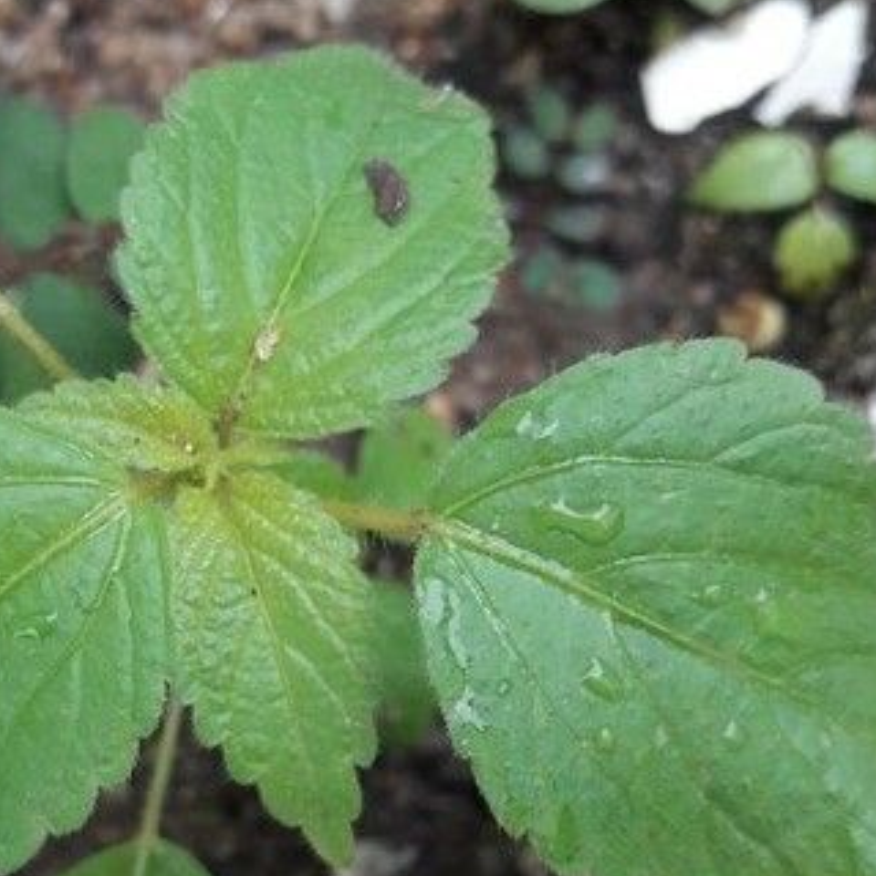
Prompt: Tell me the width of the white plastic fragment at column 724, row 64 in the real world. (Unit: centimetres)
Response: Approx. 0.9 cm.

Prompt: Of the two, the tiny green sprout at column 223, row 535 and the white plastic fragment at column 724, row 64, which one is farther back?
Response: The white plastic fragment.

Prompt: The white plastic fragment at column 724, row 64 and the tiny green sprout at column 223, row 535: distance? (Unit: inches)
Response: Approx. 4.4 in.

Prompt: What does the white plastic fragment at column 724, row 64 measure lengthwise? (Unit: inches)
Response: Approx. 0.8 in.

